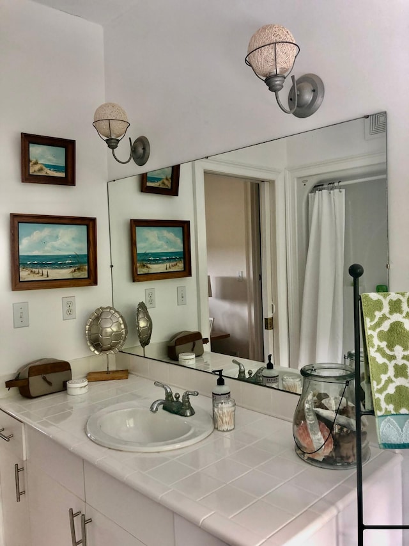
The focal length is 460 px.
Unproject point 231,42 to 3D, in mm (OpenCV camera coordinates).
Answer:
(98, -850, 1694)

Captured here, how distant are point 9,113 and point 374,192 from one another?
61.3 inches

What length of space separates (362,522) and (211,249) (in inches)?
42.5

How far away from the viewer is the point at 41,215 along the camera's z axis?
81.0 inches

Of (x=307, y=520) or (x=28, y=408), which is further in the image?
(x=28, y=408)

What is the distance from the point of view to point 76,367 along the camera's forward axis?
219 centimetres

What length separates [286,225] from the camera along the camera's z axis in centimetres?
154

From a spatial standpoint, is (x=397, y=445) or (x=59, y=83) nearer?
(x=397, y=445)

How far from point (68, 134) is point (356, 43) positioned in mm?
1380

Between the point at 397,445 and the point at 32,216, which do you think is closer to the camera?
the point at 397,445

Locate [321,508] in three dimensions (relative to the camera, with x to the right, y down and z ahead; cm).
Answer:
(27, 54, 105)

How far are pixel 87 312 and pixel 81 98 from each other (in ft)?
3.41

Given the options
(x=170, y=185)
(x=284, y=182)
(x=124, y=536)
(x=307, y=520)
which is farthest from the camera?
(x=170, y=185)

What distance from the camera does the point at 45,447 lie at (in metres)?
1.58

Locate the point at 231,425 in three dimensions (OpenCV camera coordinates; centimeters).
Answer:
(9, 50, 150)

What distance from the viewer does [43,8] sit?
209cm

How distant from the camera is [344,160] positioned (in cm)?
138

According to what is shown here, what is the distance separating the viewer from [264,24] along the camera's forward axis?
1557 millimetres

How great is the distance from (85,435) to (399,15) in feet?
5.07

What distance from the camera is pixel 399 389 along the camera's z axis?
1.02 meters

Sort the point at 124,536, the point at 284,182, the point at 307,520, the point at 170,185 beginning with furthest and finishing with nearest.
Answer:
the point at 170,185
the point at 284,182
the point at 124,536
the point at 307,520

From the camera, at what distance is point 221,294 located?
1.79 meters

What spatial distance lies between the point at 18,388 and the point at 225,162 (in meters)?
1.30
